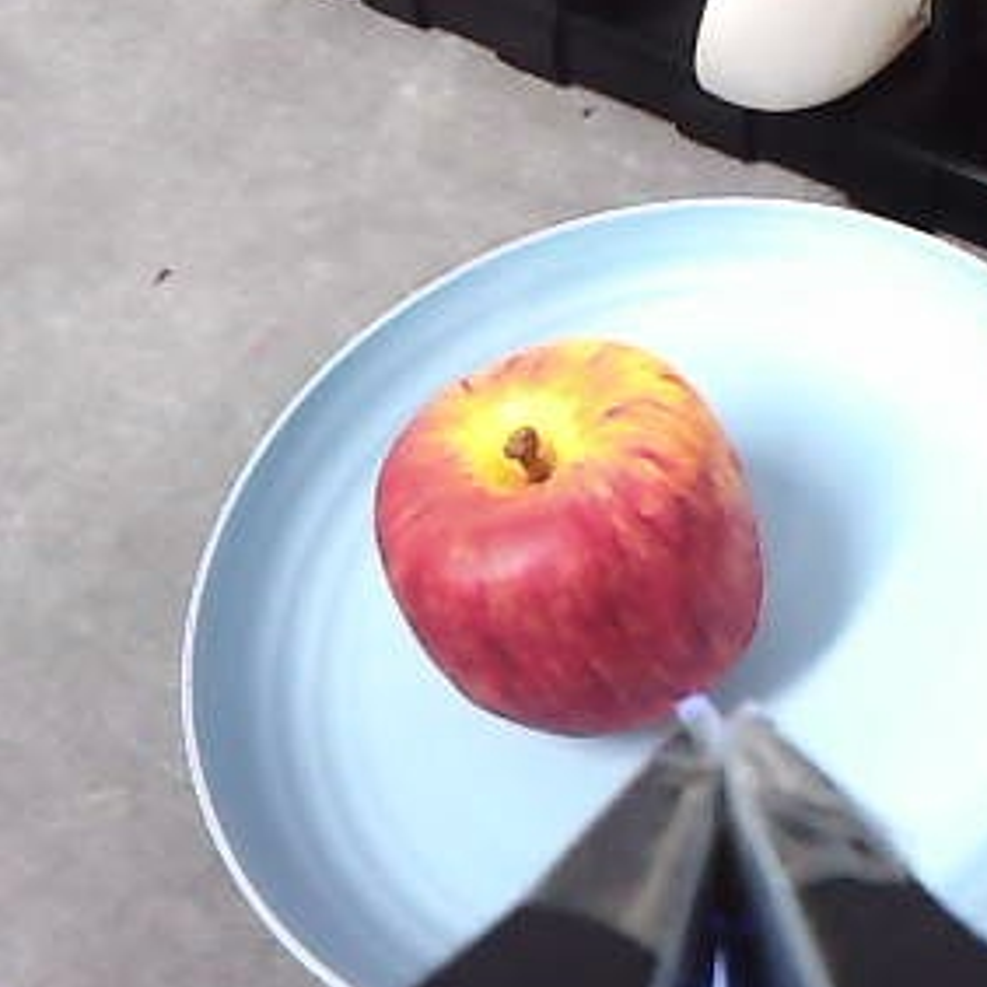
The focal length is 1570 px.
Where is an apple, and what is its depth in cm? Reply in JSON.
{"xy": [568, 526], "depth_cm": 27.0}
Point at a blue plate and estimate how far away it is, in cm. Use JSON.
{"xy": [964, 649], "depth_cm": 32.2}
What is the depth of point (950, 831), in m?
0.30
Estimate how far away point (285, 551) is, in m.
0.35
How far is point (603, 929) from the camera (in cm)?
9.3
